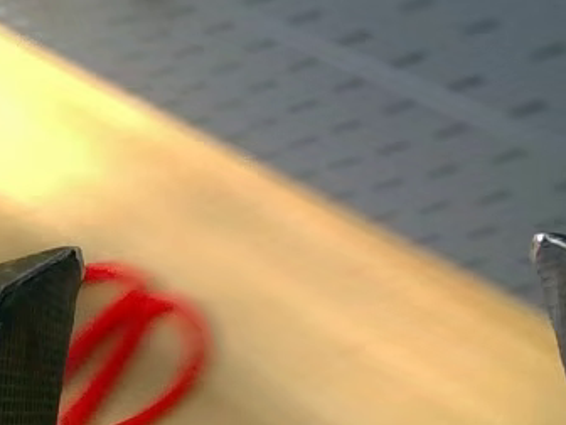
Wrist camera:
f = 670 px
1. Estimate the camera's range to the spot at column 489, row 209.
~29.7 centimetres
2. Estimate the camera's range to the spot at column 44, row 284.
~8.6 centimetres
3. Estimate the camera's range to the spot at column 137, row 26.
~36.8 centimetres
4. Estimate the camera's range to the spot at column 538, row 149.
~25.9 centimetres
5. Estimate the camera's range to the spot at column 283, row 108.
~33.8 centimetres
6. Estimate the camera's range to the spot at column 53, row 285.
~8.9 centimetres
